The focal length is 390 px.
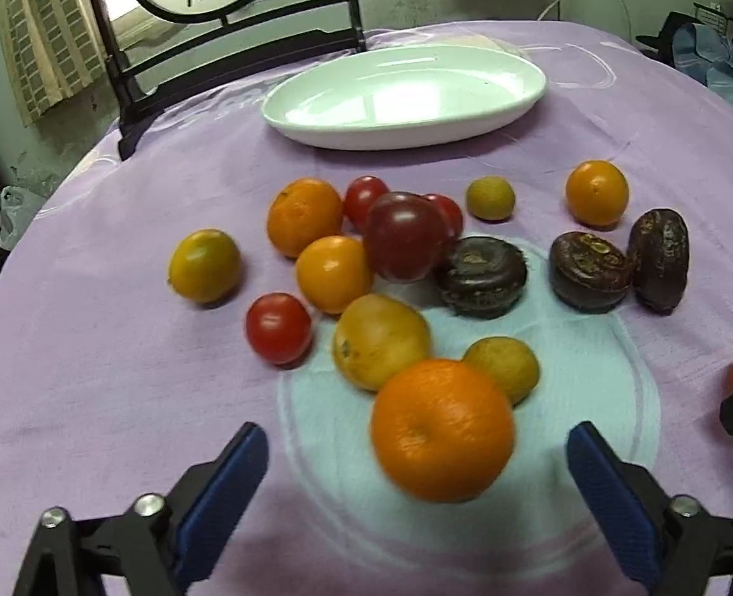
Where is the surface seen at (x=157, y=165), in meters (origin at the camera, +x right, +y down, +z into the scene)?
(-0.223, -0.139, 0.349)

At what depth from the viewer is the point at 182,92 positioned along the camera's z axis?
0.450 metres

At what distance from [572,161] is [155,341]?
0.288 m

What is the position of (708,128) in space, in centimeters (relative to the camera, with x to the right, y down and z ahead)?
(32.1, -17.3, 23.8)

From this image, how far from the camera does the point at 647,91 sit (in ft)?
0.951

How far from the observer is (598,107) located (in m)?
0.273

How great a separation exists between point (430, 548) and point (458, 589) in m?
0.017

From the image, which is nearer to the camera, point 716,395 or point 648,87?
point 716,395

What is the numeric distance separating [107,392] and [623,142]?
0.384 metres

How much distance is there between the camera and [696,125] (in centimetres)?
24.2

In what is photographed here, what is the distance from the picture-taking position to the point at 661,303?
0.446ft

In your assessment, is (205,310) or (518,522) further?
(205,310)

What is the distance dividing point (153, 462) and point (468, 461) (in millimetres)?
136

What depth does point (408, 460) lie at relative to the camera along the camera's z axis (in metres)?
0.101

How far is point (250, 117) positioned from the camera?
0.363 m

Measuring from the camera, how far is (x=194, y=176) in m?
0.312

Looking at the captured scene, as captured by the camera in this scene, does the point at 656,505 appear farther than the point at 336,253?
No

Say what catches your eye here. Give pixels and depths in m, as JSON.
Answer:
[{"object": "large orange", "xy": [443, 430], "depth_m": 0.100}, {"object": "dark plum", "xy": [405, 235], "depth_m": 0.145}, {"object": "white oval plate", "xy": [402, 98], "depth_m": 0.333}]
